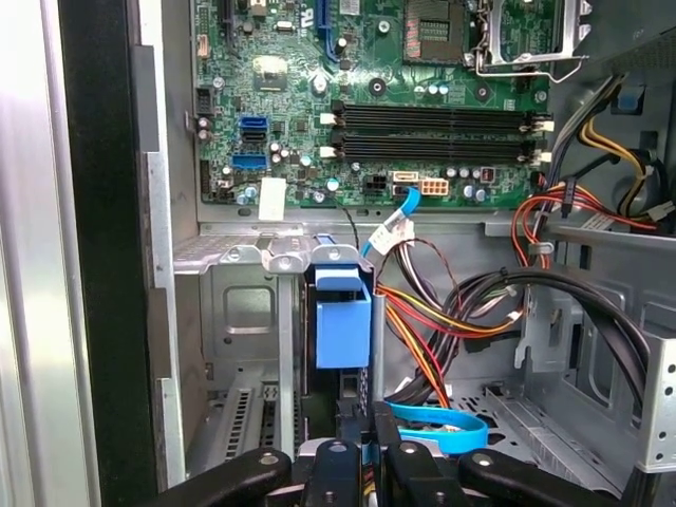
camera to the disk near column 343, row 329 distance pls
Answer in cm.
~16.0 cm
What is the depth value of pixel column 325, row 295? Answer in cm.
~15.7 cm
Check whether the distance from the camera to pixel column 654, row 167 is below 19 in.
yes
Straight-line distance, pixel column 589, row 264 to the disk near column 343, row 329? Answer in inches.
~7.4 in
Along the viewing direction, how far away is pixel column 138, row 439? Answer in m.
~0.140 m
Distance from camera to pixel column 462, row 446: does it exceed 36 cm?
no
